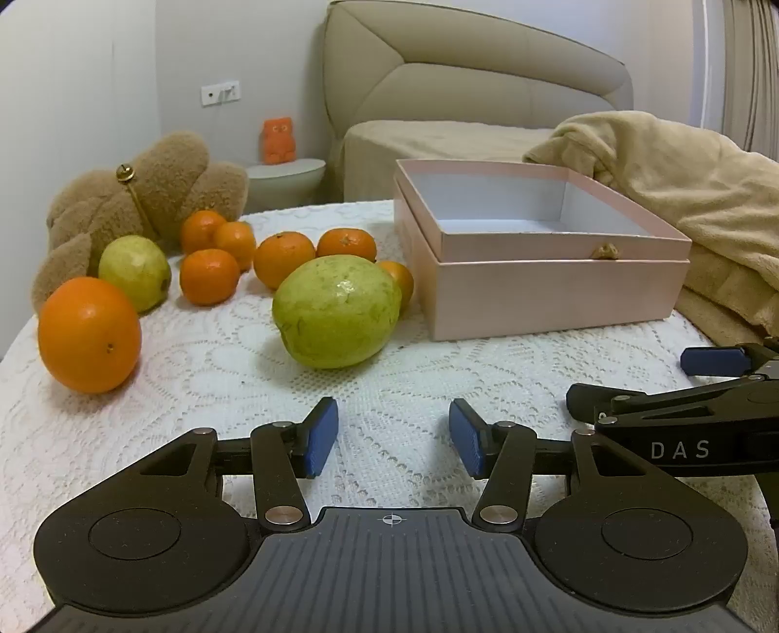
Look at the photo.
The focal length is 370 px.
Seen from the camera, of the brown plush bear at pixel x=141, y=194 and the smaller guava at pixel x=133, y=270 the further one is the brown plush bear.
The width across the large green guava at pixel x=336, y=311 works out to 69 mm.
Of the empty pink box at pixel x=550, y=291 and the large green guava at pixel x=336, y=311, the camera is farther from the empty pink box.
